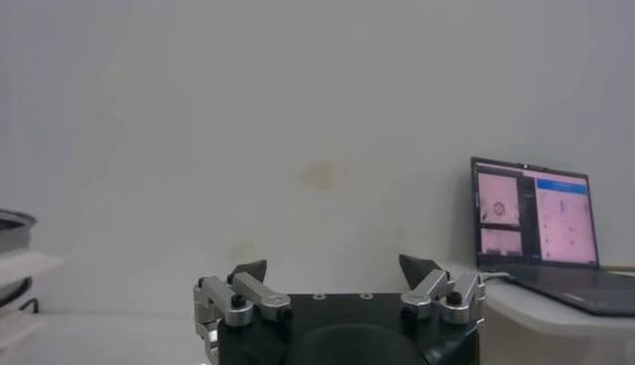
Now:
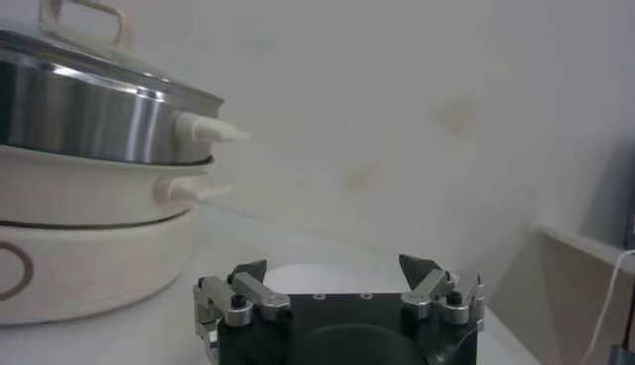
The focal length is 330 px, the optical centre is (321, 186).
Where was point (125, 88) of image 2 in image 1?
out of view
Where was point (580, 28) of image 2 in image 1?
[407, 87]
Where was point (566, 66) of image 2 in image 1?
[404, 120]
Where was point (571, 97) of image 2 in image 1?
[414, 144]
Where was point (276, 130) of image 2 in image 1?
[142, 217]
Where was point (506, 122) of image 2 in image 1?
[366, 173]
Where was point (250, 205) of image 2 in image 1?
[125, 302]
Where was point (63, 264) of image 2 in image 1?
out of view
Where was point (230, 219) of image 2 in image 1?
[98, 326]
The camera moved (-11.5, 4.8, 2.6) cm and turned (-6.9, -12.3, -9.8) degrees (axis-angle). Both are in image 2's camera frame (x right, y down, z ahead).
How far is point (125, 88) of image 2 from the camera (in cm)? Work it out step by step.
Same point in image 1: out of view, so can't triangulate
Estimated depth ≈ 25.3 cm
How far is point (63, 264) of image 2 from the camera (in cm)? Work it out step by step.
Same point in image 1: out of view, so can't triangulate
Estimated depth ≈ 26.3 cm
